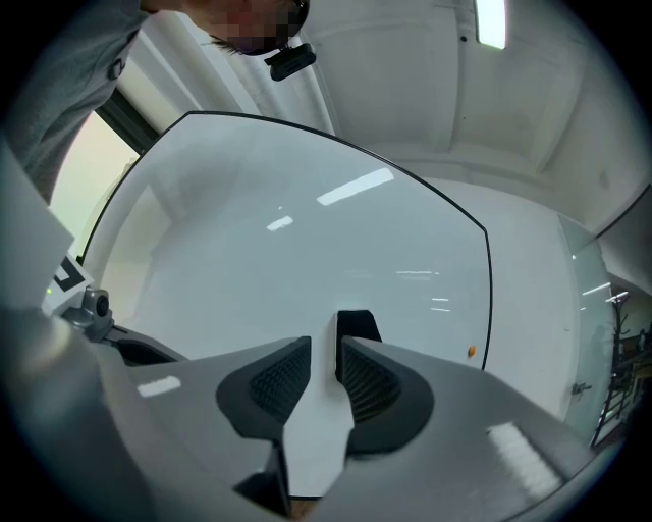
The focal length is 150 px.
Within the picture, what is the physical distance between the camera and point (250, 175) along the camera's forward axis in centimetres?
28.4

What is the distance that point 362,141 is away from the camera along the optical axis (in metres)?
1.679

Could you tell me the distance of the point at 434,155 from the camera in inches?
56.93

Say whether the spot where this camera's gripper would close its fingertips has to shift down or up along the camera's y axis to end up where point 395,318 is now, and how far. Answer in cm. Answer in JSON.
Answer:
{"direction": "down", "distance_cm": 6.4}

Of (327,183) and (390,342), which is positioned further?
(327,183)

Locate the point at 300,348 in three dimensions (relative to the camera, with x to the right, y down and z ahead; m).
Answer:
(-0.018, 0.059, 0.094)

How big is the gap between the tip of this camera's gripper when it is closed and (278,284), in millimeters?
158

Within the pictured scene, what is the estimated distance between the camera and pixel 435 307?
312 mm

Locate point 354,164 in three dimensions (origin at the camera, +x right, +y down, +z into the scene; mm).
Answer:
(70, -248, 362)

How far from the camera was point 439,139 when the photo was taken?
51.72 inches

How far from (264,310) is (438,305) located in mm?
380

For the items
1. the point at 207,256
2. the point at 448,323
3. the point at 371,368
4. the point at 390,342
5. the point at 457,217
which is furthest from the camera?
the point at 457,217

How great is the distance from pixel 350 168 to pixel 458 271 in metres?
0.416

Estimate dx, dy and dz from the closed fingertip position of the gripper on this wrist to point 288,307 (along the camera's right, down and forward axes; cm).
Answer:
(-5.5, 2.5, 13.4)

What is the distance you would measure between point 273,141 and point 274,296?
1.230ft

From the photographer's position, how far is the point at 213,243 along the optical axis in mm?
235

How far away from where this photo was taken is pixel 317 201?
0.305m

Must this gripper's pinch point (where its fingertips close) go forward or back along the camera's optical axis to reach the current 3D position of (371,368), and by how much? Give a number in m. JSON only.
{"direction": "back", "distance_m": 0.035}

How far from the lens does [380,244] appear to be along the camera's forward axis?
0.315 metres

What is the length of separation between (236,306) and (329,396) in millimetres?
220

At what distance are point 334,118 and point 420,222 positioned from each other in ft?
6.524

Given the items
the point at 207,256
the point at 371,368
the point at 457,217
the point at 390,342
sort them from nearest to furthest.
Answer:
the point at 371,368 < the point at 207,256 < the point at 390,342 < the point at 457,217

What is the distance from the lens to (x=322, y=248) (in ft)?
0.922

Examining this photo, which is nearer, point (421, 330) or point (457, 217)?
point (421, 330)

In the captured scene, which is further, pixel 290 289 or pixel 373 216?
pixel 373 216

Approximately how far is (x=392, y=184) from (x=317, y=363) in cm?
45.3

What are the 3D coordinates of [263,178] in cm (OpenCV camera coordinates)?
(-13.4, -17.0, 28.9)
